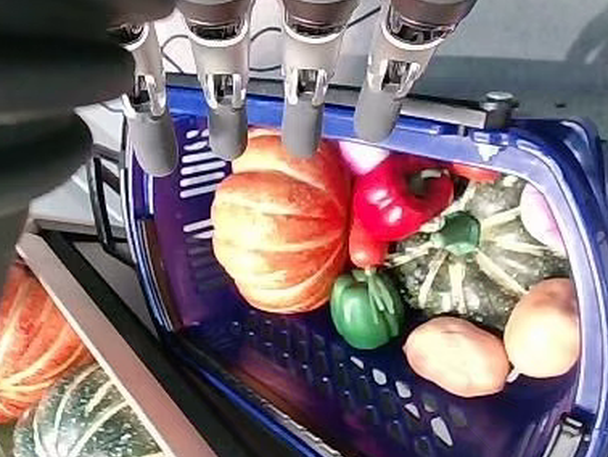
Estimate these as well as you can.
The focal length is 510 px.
Between point (517, 361) and point (176, 200), the object deeper in the scene is point (176, 200).
